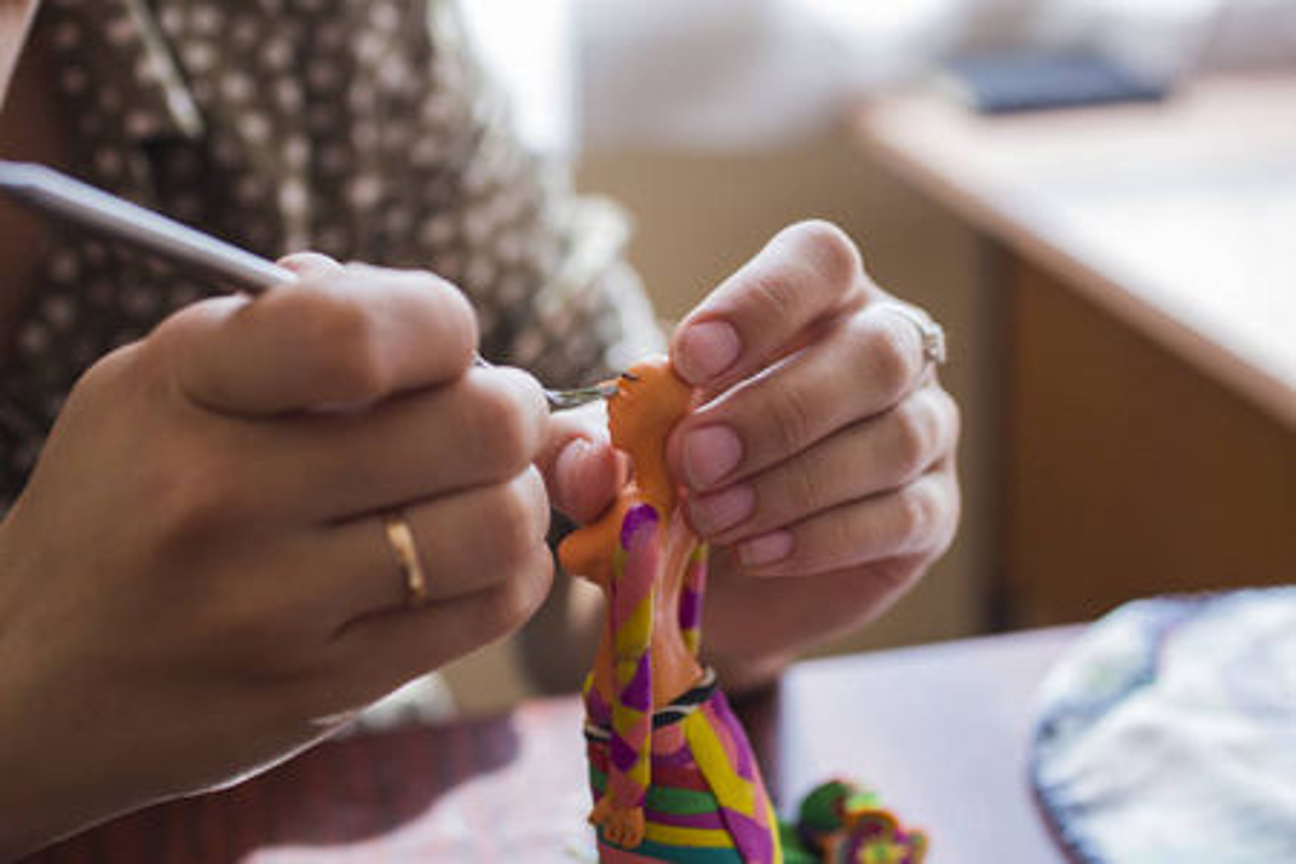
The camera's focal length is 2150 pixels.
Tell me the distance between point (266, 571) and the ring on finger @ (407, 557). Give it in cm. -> 2.6 cm
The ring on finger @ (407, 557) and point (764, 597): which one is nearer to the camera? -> the ring on finger @ (407, 557)
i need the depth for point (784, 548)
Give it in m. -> 0.482 m
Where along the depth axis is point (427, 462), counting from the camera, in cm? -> 39.0 cm
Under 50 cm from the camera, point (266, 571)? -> yep
